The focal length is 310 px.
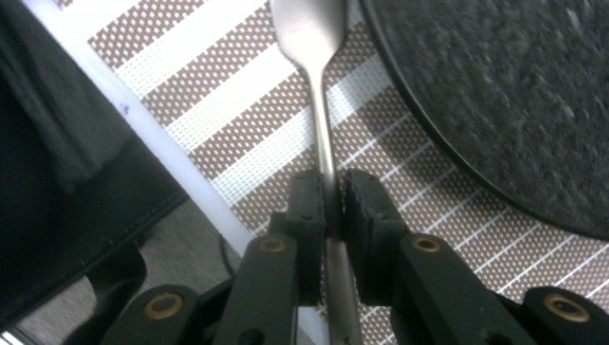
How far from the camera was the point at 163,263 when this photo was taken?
740 mm

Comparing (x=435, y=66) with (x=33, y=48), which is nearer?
(x=435, y=66)

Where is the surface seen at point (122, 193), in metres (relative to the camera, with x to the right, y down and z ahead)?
(-0.139, 0.016, 0.238)

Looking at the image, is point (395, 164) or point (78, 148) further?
point (78, 148)

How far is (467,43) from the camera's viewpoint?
91 mm

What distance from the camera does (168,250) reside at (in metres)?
0.736

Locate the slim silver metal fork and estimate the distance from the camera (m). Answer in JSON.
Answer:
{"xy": [319, 108], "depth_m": 0.100}

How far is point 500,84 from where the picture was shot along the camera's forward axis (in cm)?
9.4

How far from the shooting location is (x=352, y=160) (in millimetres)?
109

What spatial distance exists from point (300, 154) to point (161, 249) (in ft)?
2.411

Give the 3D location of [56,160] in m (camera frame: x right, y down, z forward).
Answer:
(-0.159, -0.008, 0.199)

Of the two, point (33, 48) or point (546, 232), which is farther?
point (33, 48)

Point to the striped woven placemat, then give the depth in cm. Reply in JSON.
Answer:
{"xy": [236, 122], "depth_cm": 10.4}

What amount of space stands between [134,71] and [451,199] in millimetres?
116

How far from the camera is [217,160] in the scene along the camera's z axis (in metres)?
0.106

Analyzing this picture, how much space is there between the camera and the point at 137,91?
10.0 centimetres

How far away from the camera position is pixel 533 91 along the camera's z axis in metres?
0.096

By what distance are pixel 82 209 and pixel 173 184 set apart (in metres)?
0.068

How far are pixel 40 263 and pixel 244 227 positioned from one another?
23.0 cm
